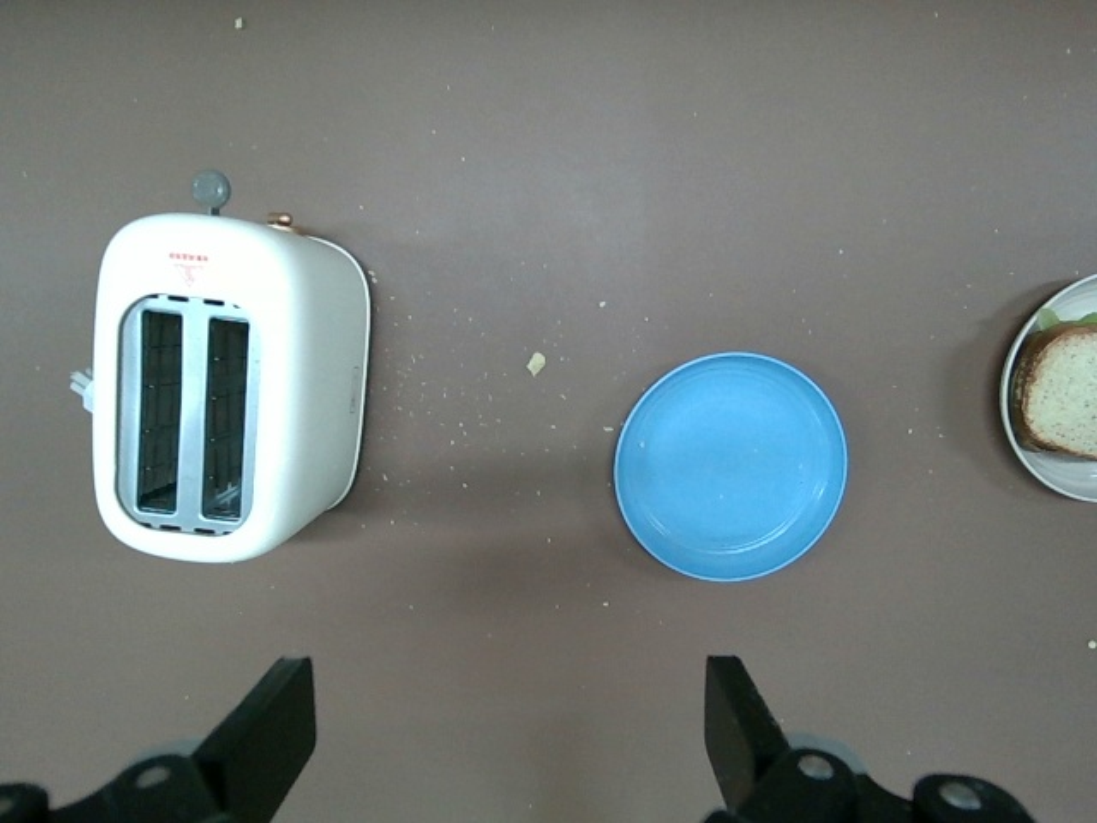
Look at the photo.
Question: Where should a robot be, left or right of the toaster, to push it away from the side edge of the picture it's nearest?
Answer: left

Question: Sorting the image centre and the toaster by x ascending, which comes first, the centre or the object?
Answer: the object

